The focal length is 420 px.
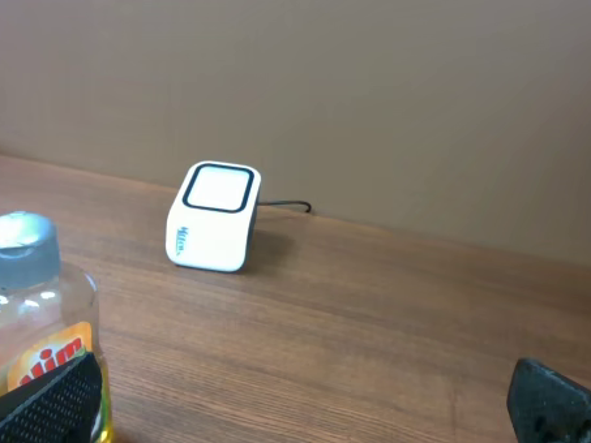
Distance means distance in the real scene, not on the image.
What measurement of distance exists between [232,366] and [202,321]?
64mm

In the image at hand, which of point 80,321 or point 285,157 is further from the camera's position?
point 285,157

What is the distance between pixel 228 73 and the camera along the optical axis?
1.936 feet

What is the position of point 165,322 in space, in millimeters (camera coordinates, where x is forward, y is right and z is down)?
(388, -119, 92)

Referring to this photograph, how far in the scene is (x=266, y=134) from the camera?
0.613 metres

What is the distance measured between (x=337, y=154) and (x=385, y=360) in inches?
12.45

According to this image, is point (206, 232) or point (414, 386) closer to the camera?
point (414, 386)

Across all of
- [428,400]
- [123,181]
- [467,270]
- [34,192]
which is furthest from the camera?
[123,181]

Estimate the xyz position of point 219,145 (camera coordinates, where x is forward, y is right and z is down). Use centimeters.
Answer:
(63.7, -11.3, -11.4)

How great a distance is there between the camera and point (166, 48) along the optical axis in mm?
596

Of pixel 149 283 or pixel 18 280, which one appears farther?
pixel 149 283

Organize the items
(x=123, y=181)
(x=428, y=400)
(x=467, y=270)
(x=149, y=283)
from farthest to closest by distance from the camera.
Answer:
(x=123, y=181) → (x=467, y=270) → (x=149, y=283) → (x=428, y=400)

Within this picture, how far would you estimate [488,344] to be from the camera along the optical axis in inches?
16.11

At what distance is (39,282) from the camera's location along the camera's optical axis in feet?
0.651

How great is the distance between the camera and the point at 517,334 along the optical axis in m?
0.427

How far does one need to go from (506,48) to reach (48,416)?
571 mm

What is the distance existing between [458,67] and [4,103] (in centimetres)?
69.9

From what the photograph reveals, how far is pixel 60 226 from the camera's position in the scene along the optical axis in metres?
0.527

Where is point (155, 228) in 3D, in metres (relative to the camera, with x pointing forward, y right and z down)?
(0.551, -0.180, 0.009)

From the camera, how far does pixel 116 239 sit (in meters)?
0.516

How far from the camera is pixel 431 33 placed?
51.2 cm

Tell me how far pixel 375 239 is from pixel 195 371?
331mm

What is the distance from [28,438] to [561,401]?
0.307 ft
